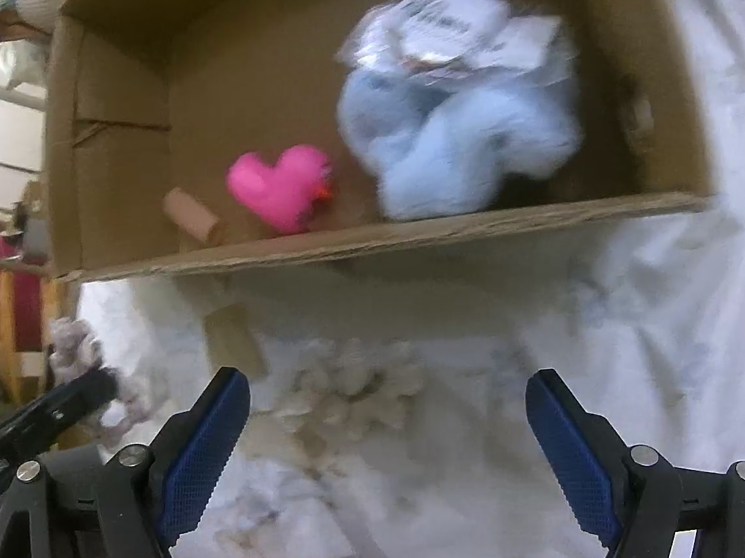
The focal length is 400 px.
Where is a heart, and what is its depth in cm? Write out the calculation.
Position in the image: (278, 187)
Edges: (254, 215), (309, 145)
Apparent size = sqrt((309 - 254)^2 + (215 - 145)^2) = 89 px
True size ≈ 4.2 cm
Distance from the camera = focal length * true size / apparent size = 400 * 4.2 / 89 = 18.9 cm
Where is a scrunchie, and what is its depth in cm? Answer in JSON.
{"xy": [72, 344], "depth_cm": 15.6}
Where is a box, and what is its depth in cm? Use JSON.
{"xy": [393, 239], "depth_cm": 8.5}
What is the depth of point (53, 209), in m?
0.17
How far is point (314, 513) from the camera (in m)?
0.17
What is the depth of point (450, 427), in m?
0.16
